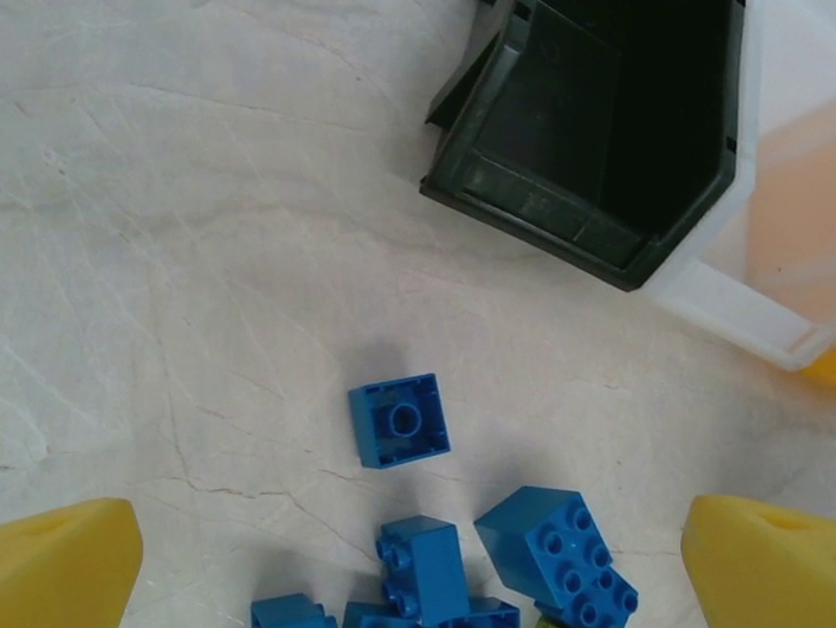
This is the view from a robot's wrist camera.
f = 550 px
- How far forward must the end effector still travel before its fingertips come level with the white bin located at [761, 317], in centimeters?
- 18 centimetres
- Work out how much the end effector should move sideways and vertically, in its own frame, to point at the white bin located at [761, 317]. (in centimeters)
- right by 18 centimetres, then down by 5 centimetres
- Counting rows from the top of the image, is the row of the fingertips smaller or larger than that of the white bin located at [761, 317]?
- larger
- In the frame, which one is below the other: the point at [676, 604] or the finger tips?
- the point at [676, 604]
